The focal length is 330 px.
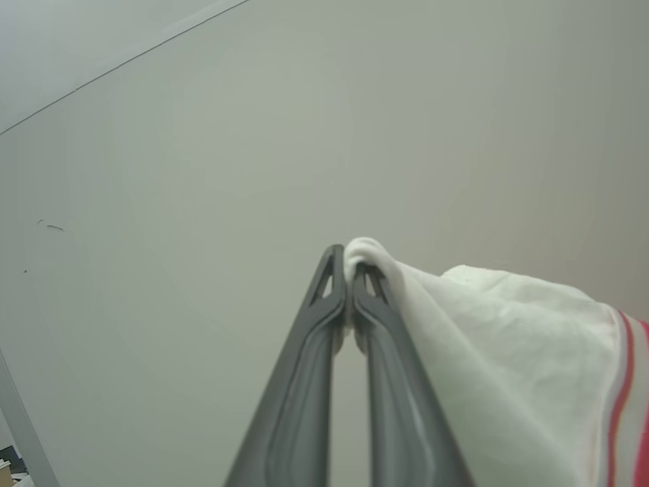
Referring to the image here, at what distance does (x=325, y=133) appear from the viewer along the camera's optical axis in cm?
35.5

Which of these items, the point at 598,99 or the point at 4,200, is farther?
the point at 4,200

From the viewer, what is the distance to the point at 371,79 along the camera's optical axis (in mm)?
353

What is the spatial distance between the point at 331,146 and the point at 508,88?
21.1cm

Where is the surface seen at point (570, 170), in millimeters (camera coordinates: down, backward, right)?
(-81, -352, 275)

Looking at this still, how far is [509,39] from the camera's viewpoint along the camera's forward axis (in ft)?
1.182

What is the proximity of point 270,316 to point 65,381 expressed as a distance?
1.248 feet

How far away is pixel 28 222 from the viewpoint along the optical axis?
0.507 metres

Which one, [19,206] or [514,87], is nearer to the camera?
[514,87]

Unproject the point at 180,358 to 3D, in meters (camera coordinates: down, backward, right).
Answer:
(0.153, -0.447, -0.192)

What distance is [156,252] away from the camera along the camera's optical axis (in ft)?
1.403

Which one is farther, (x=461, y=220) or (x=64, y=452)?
(x=64, y=452)

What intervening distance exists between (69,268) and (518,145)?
62.5 centimetres

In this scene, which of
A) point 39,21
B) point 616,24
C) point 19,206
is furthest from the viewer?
point 19,206

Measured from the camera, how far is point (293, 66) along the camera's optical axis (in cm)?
37.1

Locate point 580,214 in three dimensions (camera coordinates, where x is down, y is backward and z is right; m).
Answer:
(-0.033, -0.358, 0.291)

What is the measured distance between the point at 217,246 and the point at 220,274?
0.034 metres

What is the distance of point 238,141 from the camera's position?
0.376 metres

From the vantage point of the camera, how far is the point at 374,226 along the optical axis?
1.126 feet

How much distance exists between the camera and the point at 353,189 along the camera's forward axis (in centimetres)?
34.9

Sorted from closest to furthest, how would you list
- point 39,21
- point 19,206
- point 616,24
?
point 616,24, point 39,21, point 19,206

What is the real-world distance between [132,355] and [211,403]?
0.132 meters

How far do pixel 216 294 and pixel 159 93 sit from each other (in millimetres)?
264
